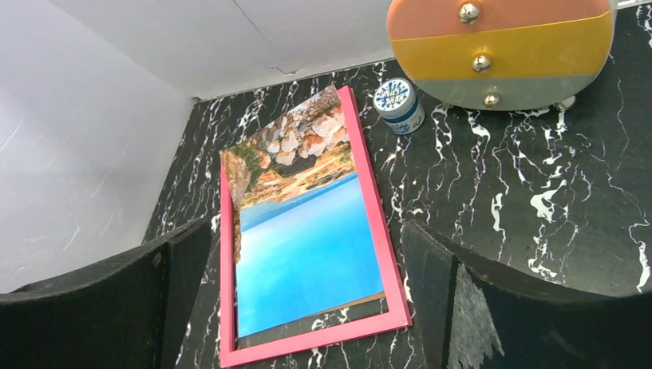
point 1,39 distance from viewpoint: 0.683 meters.
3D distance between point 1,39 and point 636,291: 1.103 meters.
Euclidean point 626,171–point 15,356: 0.533 meters.
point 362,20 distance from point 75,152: 0.697 meters.
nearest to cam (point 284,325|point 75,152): Point 284,325.
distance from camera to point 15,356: 0.055 meters.
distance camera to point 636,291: 0.359 meters.
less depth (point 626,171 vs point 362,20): Point 626,171.
